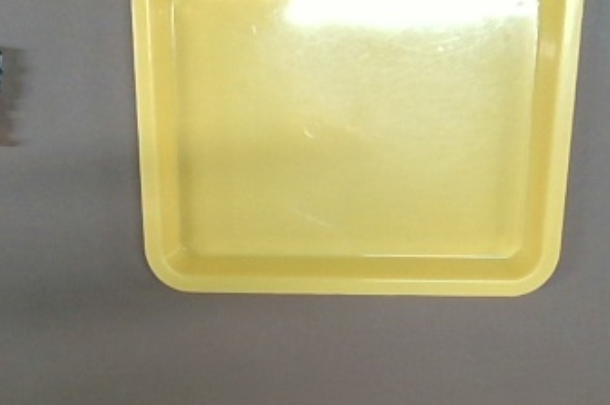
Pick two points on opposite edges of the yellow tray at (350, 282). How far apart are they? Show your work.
True size ≈ 33.3 cm
Opposite edges: (138, 122), (572, 122)
Size in the image = 572 − 138 = 434 px
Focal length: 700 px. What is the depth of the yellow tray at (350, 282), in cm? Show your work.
Depth = focal length × true size ÷ size in the image = 700 × 33.3 ÷ 434 = 53.7 cm
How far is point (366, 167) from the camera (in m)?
0.570
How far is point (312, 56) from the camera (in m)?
0.551
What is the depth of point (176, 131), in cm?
57.2
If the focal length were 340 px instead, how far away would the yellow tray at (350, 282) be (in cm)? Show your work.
Depth = focal length × true size ÷ size in the image = 340 × 33.3 ÷ 434 = 26.1 cm
